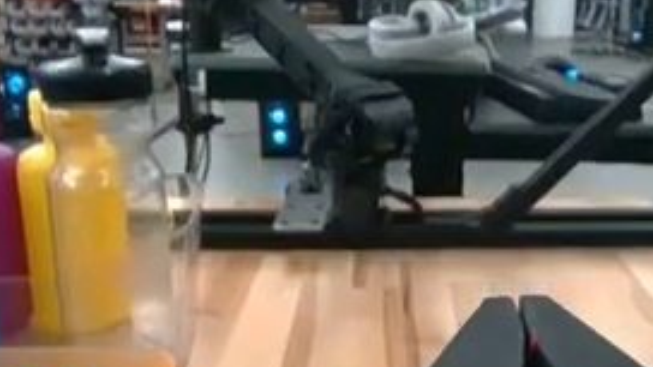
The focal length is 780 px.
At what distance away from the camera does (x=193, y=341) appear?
609 millimetres

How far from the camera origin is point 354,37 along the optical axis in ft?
3.94

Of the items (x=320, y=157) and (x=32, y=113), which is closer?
(x=32, y=113)

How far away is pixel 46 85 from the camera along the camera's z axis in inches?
20.28

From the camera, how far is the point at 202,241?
80.4 centimetres

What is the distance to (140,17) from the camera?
5068 mm

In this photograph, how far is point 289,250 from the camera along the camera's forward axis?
79.1 centimetres

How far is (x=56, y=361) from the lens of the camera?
45.7 cm

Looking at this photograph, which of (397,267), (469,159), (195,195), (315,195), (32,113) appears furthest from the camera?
(469,159)

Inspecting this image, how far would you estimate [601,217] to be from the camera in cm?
81.0

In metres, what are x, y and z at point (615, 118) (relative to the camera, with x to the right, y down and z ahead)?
(0.288, -0.065, 0.742)

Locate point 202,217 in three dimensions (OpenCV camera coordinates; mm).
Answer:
(-126, 35, 849)

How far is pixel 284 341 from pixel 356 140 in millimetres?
236

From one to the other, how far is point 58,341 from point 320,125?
315mm

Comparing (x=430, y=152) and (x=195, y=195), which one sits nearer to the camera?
(x=195, y=195)

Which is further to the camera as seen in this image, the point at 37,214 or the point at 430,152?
the point at 430,152

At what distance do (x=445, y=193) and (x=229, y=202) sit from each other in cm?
37.7

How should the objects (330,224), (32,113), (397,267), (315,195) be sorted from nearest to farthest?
(32,113)
(397,267)
(330,224)
(315,195)

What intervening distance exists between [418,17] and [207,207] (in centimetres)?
49.7

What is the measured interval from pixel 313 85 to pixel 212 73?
0.39 metres

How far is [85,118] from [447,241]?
1.301 ft

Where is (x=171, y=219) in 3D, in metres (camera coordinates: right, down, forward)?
(-0.106, 0.025, 0.569)

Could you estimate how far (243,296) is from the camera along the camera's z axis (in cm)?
68.9
